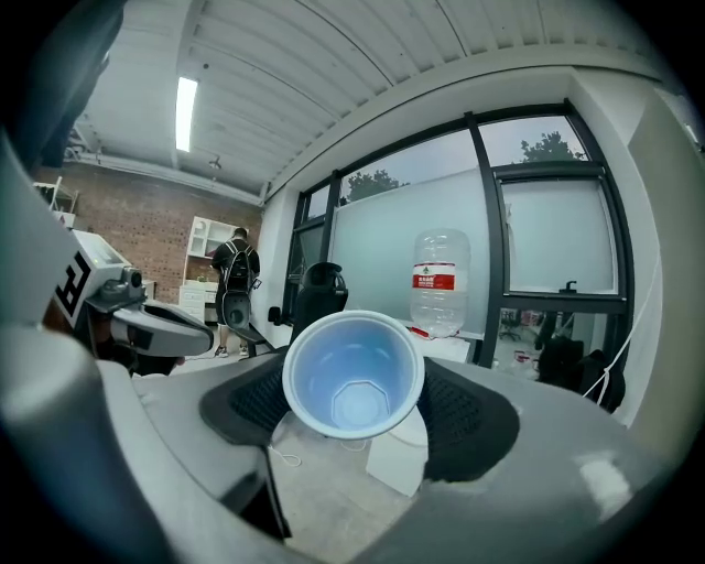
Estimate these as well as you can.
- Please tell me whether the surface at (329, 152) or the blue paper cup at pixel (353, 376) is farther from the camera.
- The surface at (329, 152)
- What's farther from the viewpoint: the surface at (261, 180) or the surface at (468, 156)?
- The surface at (261, 180)
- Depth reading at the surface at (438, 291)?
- About 1.9 feet
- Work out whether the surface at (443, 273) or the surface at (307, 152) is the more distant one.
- The surface at (307, 152)
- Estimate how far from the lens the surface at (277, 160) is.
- About 6.8 feet
